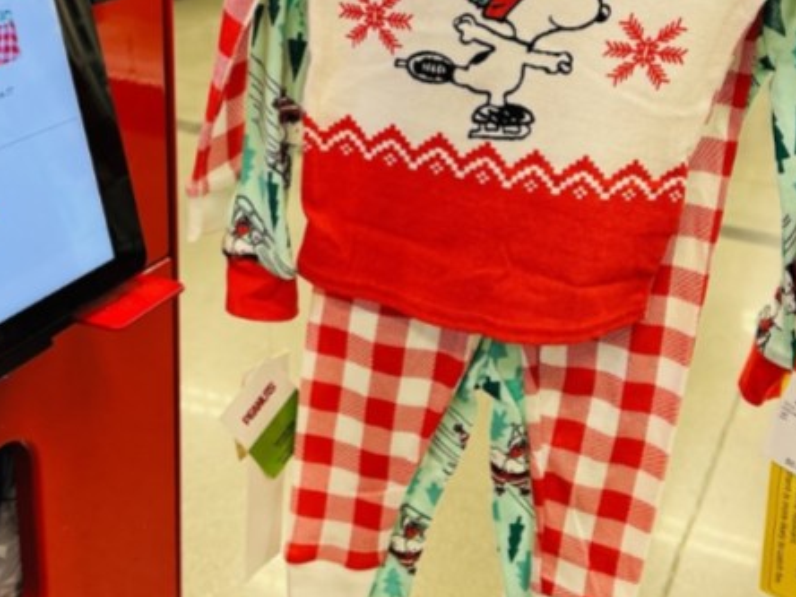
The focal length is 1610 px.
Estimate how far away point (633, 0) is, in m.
0.836
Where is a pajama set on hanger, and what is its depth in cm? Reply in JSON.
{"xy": [542, 76], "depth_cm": 86.2}
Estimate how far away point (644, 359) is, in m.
0.921
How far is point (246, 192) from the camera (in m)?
0.970
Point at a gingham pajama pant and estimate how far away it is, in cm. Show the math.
Position in the image: (565, 423)
Endpoints: (291, 574), (748, 95)
Apparent size = sqrt((748 - 291)^2 + (574 - 95)^2) = 662 px
Physical size ≈ 39.2 cm
Distance = focal length * physical size / apparent size = 1610 * 39.2 / 662 = 95.3 cm
